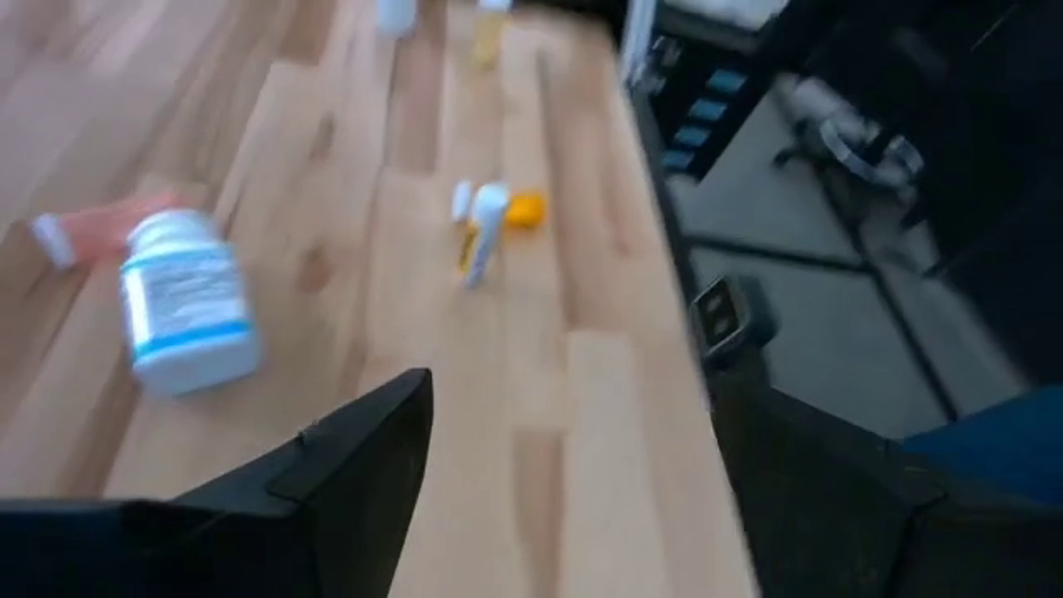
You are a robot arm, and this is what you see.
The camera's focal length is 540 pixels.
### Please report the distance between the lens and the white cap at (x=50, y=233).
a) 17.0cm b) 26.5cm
b

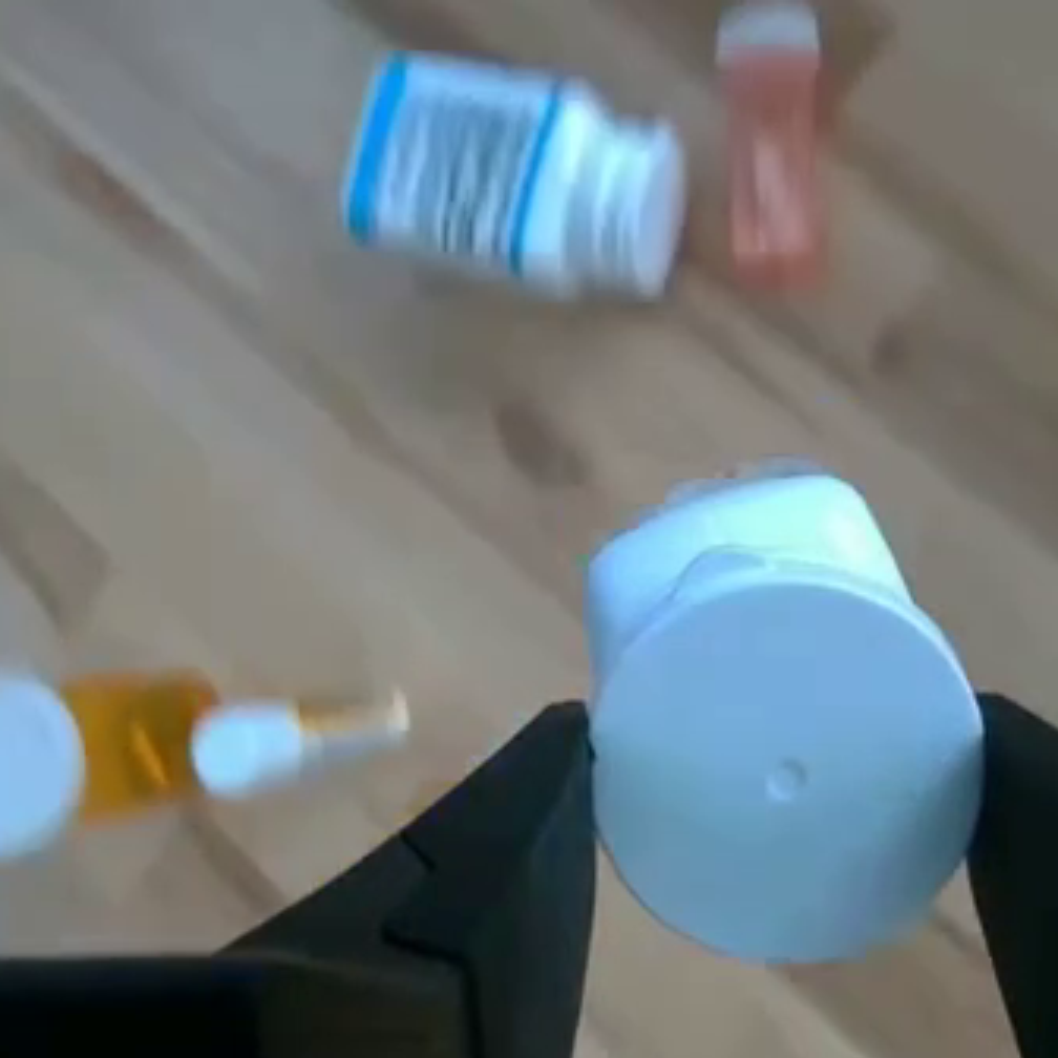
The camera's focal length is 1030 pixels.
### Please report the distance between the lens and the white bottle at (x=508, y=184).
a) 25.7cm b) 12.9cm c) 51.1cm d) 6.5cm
a

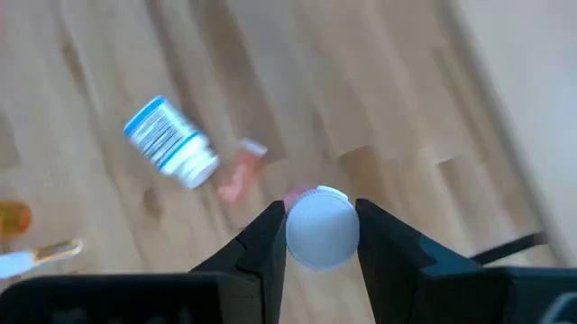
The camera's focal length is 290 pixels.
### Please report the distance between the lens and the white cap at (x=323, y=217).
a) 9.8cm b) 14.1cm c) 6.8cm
a

